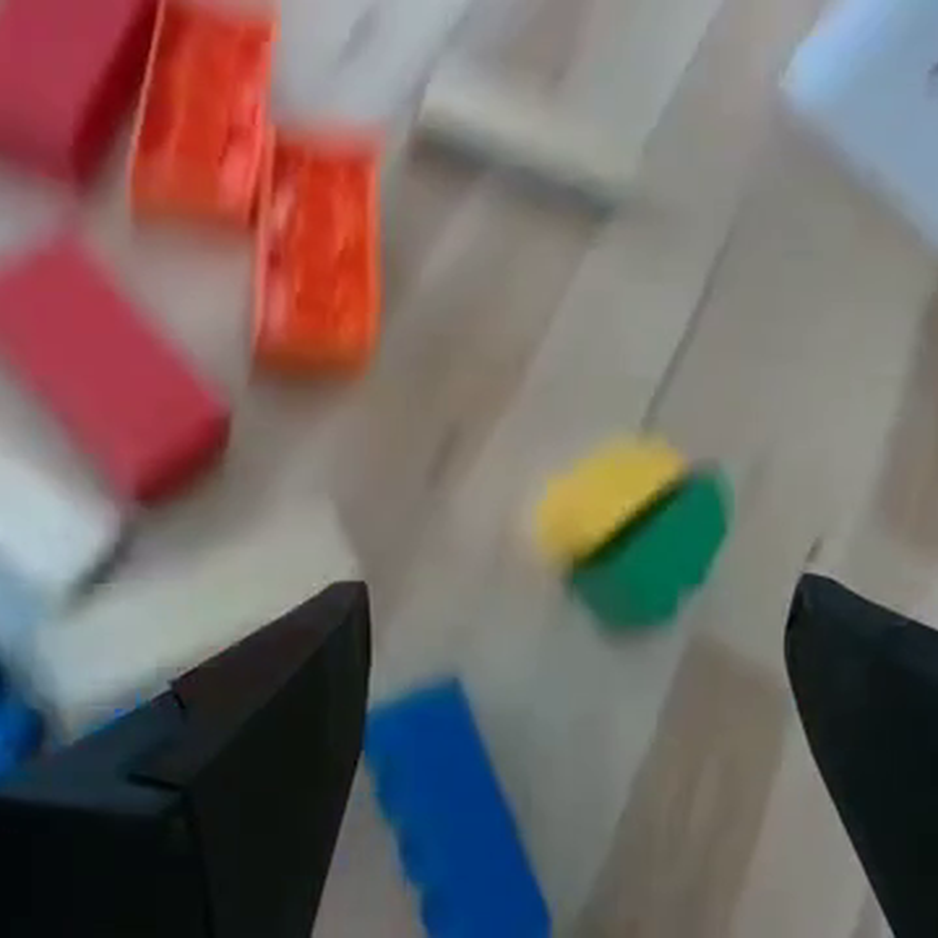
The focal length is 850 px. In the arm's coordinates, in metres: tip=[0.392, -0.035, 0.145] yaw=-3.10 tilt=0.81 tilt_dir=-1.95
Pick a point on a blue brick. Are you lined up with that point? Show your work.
Blue brick: pixel (449, 798)
Where the gripper would land if it went straight down: (344, 719)
Error right in the picture ≈ 0.019 m
Error up in the picture ≈ -0.021 m
Picture right, in the arm's axes = (cos(yaw), sin(yaw)) = (cos(-3.10), sin(-3.10)) = (-0.999, -0.042)
Picture up, in the arm's axes = (-sin(yaw), cos(yaw)) = (0.042, -0.999)
Move = error right * picture right + error up * picture up = 0.019 * (-0.999, -0.042) + (-0.021) * (0.042, -0.999) = (-0.020, 0.020) m
Target = tip + move = (0.392, -0.035) + (-0.020, 0.020) = (0.372, -0.015) m
Distance to move = sqrt((-0.020)^2 + 0.020^2) = 0.028 m
Lined up (within 0.02 m)? 0.028 >= 0.02, so no
